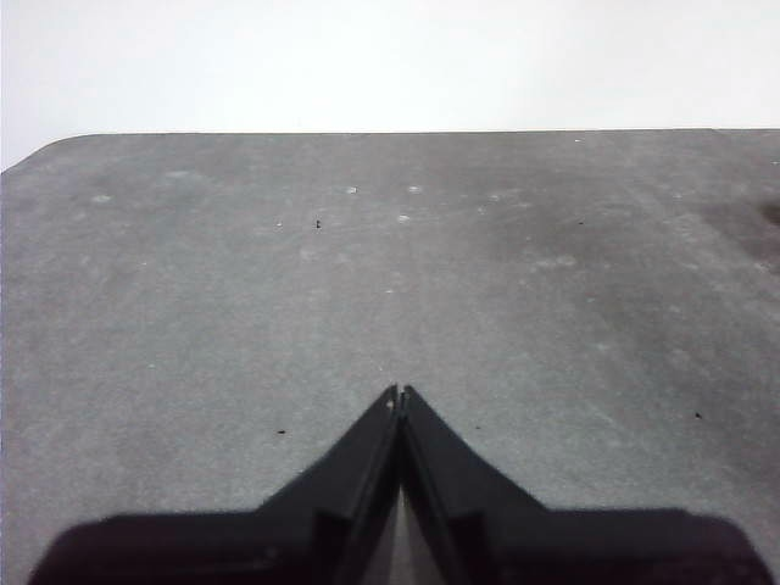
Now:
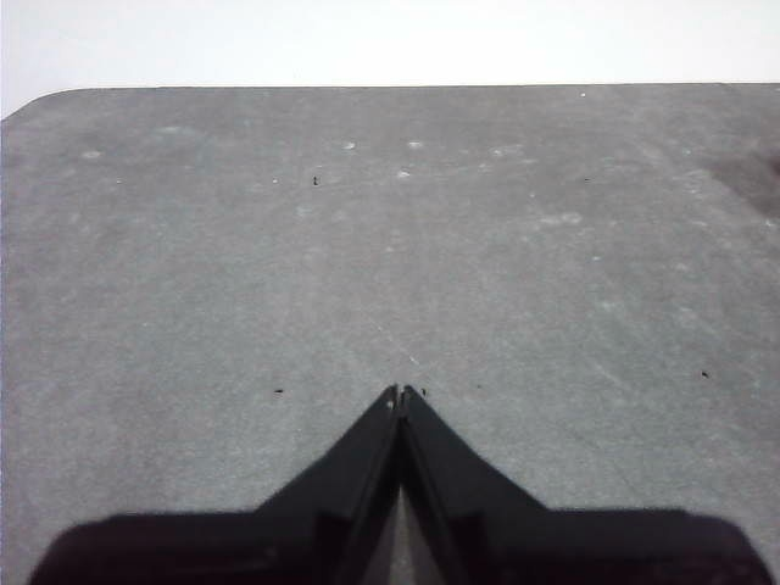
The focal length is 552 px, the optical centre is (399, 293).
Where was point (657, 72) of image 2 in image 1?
[648, 119]
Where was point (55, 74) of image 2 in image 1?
[67, 121]
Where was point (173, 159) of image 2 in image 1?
[181, 203]
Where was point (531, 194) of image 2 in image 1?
[528, 237]
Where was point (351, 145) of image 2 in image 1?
[353, 190]
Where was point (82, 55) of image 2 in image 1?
[94, 103]
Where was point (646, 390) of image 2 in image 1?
[641, 431]
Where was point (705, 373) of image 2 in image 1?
[698, 414]
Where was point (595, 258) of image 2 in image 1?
[590, 300]
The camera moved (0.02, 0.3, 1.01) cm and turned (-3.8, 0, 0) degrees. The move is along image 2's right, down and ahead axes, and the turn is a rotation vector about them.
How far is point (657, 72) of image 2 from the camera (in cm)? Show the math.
In image 1: (648, 119)
Lens distortion: small
Without the rotation = (648, 119) rotated by (3.8, 0, 0) degrees = (654, 78)
Disparity in y = 78 - 72 = 6 px, too small to triangulate
Estimated depth ~ 69.9 cm
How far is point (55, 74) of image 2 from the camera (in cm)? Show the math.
In image 1: (67, 121)
Lens distortion: small
Without the rotation = (67, 121) rotated by (3.8, 0, 0) degrees = (59, 80)
Disparity in y = 80 - 74 = 6 px, too small to triangulate
Estimated depth ~ 66.6 cm
